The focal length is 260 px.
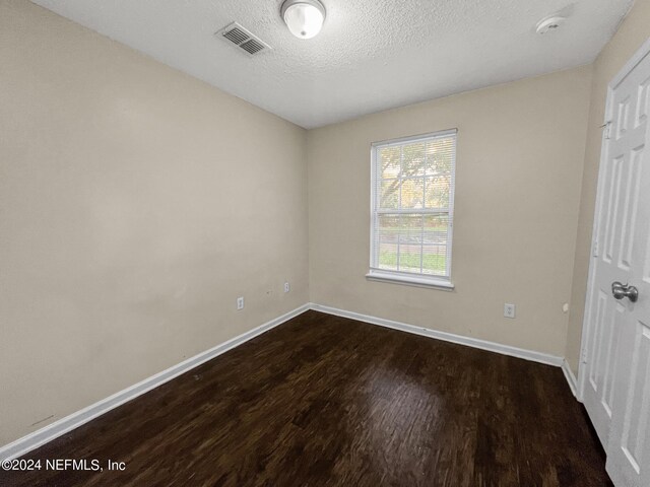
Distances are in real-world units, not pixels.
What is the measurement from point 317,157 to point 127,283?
249 cm

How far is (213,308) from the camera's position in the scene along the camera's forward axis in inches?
96.0

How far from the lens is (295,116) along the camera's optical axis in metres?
3.01

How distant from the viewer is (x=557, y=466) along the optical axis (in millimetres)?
1323

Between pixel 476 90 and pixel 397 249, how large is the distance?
1710 millimetres

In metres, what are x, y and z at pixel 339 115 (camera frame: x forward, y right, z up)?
(2.98, 0.17, 1.49)

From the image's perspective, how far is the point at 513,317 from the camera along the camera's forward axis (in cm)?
238

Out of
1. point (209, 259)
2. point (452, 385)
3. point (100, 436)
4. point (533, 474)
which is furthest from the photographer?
point (209, 259)

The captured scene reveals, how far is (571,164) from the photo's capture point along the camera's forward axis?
6.78 feet

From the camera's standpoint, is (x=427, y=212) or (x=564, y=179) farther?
(x=427, y=212)

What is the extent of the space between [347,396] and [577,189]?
2.43 m

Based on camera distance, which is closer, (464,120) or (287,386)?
(287,386)

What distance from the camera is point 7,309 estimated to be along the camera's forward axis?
4.54 ft

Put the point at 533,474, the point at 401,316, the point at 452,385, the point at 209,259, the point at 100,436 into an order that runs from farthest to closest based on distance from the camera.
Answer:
the point at 401,316
the point at 209,259
the point at 452,385
the point at 100,436
the point at 533,474

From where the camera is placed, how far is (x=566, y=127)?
206cm

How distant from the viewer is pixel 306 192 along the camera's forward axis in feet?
11.5

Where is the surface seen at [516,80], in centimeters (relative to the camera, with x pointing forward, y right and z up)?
(221, 165, 141)

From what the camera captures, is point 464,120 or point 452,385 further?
point 464,120

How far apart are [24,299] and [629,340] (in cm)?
313

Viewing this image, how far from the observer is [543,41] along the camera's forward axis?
5.65ft

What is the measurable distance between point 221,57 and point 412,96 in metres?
1.75

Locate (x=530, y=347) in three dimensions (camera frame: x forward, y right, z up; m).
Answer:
(2.32, 1.86, -0.94)

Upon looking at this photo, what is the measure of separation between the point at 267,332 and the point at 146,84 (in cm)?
252
